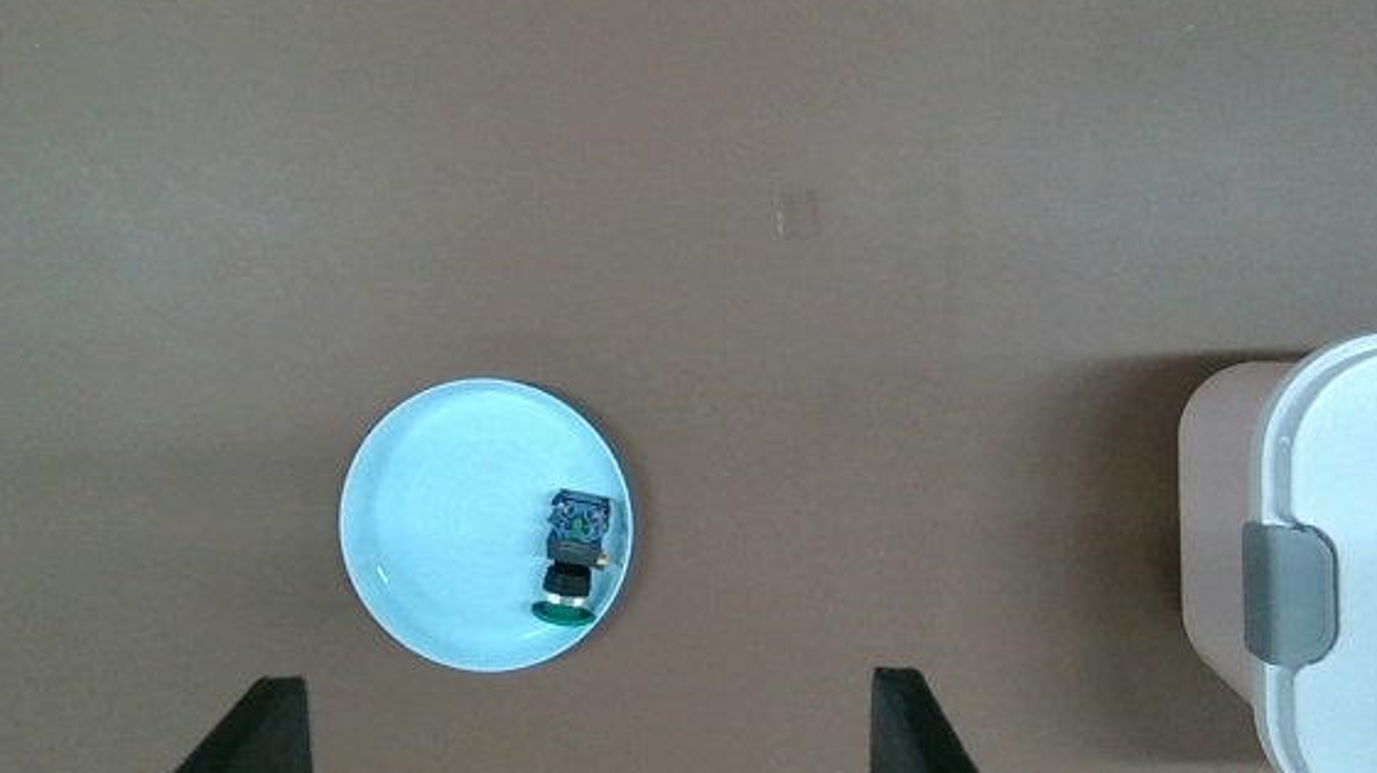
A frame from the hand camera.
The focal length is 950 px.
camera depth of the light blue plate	610 millimeters
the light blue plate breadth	186 millimeters
